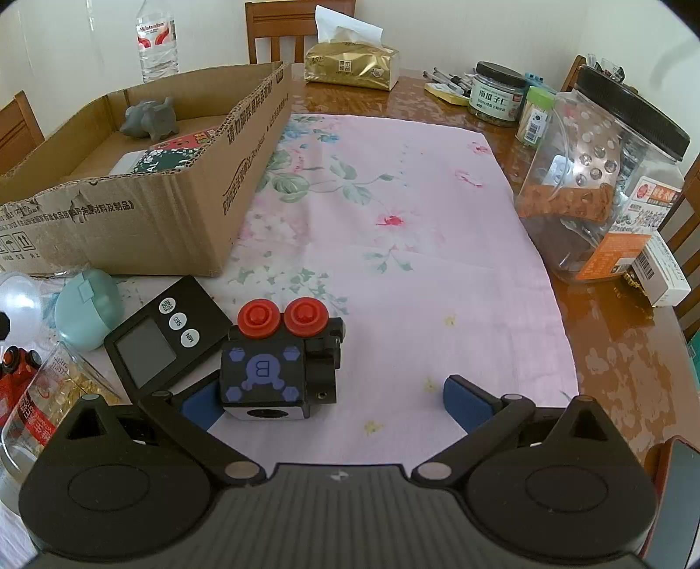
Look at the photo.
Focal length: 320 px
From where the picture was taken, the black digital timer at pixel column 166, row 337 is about 15.3 centimetres away.
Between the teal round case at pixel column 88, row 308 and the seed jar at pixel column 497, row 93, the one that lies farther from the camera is the seed jar.
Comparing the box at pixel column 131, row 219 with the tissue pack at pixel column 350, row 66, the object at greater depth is the tissue pack.
